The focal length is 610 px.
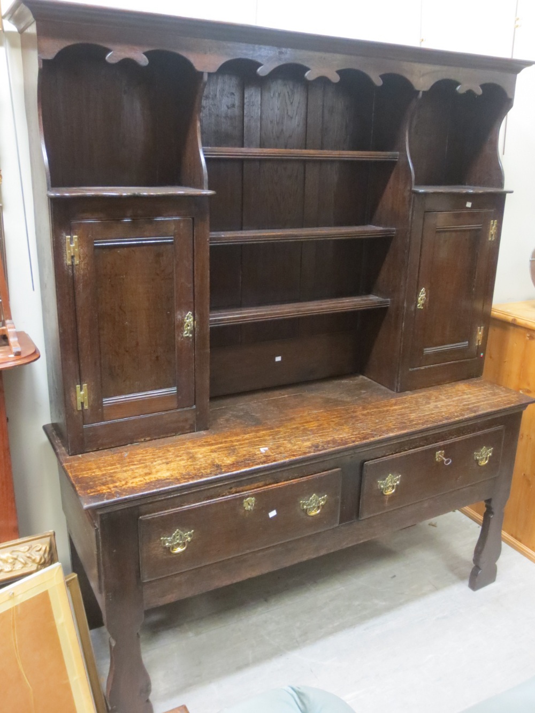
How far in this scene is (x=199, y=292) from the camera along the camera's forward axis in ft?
5.74

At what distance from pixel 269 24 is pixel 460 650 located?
7.21ft

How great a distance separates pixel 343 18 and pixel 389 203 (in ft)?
2.18

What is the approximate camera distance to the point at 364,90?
6.98 feet

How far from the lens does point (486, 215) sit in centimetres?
219

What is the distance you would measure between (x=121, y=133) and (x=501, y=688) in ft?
6.82

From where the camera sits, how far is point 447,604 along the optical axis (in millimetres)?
2295

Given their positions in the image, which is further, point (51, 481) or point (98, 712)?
point (51, 481)

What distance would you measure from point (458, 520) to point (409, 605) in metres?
0.69

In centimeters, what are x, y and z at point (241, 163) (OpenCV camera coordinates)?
(-8, -63, 199)

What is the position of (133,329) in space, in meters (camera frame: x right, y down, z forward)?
(-0.37, -0.07, 1.69)

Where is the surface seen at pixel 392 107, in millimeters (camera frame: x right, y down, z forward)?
(421, -839, 2066)

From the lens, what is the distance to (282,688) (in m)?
1.22

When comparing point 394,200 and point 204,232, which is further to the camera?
point 394,200

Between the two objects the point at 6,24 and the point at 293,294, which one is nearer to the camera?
the point at 6,24

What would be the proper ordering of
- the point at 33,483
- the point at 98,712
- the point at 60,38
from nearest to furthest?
1. the point at 60,38
2. the point at 98,712
3. the point at 33,483

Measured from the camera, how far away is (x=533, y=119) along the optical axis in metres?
2.65

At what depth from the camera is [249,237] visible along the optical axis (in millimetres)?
1863

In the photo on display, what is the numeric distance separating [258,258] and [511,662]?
5.25ft

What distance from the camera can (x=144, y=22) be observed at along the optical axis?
4.96 feet

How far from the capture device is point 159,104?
5.95ft

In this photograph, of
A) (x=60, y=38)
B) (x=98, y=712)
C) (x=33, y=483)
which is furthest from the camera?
(x=33, y=483)

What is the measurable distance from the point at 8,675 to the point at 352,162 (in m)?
1.85
